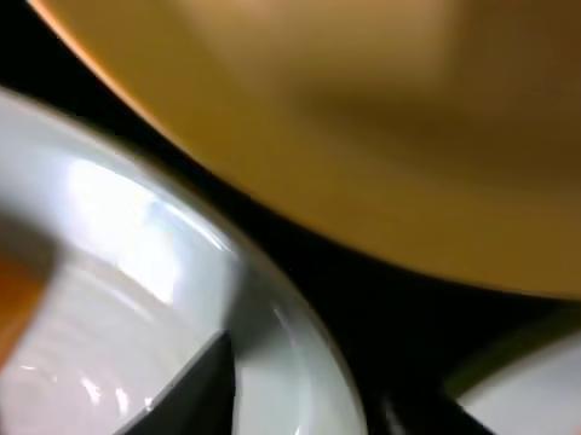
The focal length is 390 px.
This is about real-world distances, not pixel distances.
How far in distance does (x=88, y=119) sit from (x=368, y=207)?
5.3 cm

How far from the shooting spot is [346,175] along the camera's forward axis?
6.4cm

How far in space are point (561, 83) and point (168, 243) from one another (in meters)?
0.076

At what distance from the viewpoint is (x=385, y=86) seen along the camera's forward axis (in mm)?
62

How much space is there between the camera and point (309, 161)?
6.3 centimetres

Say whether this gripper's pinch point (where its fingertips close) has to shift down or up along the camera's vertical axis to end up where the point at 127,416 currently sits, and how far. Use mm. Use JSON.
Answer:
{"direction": "down", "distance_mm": 20}

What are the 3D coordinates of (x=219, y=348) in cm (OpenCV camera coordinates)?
(-1.5, 2.7, 8.2)

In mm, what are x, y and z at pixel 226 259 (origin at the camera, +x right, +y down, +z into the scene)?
(-13, 8, 78)

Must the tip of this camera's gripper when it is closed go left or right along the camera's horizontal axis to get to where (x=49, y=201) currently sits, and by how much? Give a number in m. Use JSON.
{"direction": "left", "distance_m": 0.048}

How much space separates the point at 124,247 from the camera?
0.084 metres

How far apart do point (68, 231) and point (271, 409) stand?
65 millimetres

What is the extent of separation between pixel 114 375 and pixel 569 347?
103 millimetres

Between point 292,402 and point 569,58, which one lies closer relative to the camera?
point 569,58

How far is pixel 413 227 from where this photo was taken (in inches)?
2.55

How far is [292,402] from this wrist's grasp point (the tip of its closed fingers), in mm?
13

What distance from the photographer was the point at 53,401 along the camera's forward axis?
0.345 ft

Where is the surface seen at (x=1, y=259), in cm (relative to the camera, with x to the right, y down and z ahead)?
(-6.6, 0.9, 8.8)

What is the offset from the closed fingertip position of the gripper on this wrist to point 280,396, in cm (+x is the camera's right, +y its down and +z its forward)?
(-0.1, 1.0, 0.3)

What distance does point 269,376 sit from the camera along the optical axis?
95 millimetres

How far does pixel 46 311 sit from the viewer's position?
0.095 m

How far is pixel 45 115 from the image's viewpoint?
0.217 ft

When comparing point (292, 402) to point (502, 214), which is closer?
point (502, 214)

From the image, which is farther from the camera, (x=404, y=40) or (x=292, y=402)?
(x=292, y=402)

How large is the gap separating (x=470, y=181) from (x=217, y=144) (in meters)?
0.043
